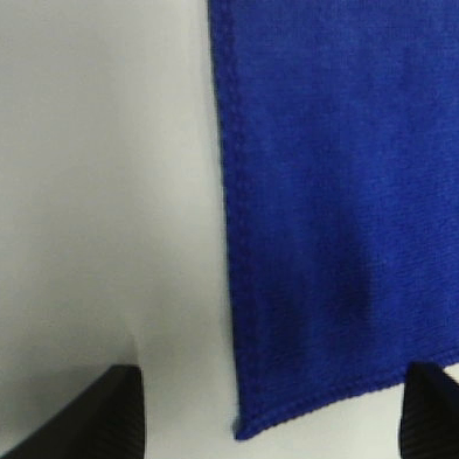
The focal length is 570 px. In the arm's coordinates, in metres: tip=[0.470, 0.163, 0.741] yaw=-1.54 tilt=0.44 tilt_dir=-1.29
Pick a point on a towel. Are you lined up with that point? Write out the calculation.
Towel: pixel (436, 158)
Where the gripper would land: (241, 372)
Offset right in the picture ≈ 0.057 m
Offset up in the picture ≈ 0.048 m
Picture right, in the arm's axes = (cos(yaw), sin(yaw)) = (cos(-1.54), sin(-1.54)) = (0.031, -1.000)
Picture up, in the arm's axes = (-sin(yaw), cos(yaw)) = (1.000, 0.031)
Move = offset right × picture right + offset up × picture up = 0.057 × (0.031, -1.000) + 0.048 × (1.000, 0.031) = (0.050, -0.056) m
Goal = tip + move = (0.470, 0.163) + (0.050, -0.056) = (0.520, 0.107) m
Distance to move = √(0.050² + (-0.056)²) = 0.075 m
Lined up (within 0.02 m)? 0.075 ≥ 0.02, so no
